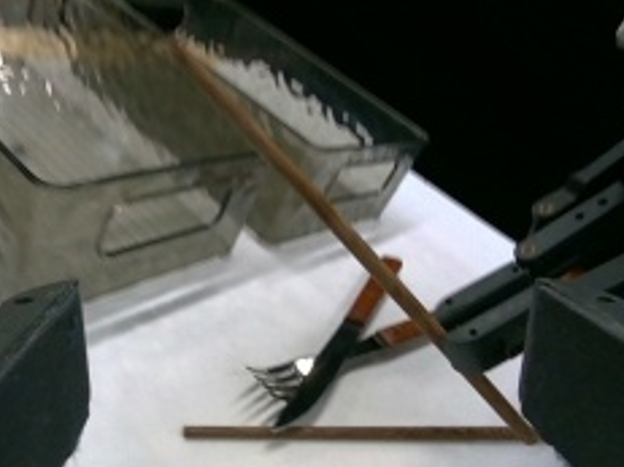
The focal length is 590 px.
Estimate the real-world distance between the spot at pixel (293,260) and the spot at pixel (279,263). (in inches) Leave out the unit.
Answer: 0.5
At which pixel can you see the brown-handled knife, and how far away, in inches?
Answer: (371,303), 14.4 inches
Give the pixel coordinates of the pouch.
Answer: pouch not visible
